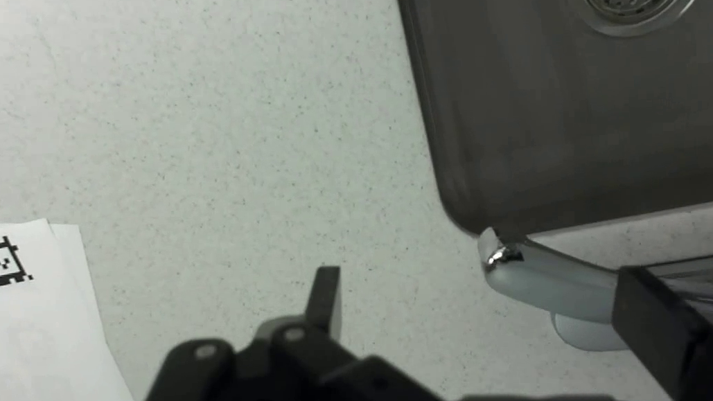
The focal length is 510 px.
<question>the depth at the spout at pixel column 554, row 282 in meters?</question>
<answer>0.217 metres</answer>
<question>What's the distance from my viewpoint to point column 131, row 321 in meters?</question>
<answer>0.420 metres</answer>
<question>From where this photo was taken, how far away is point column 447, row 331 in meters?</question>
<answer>0.380 metres</answer>
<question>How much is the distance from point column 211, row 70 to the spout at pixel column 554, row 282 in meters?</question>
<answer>0.256 metres</answer>
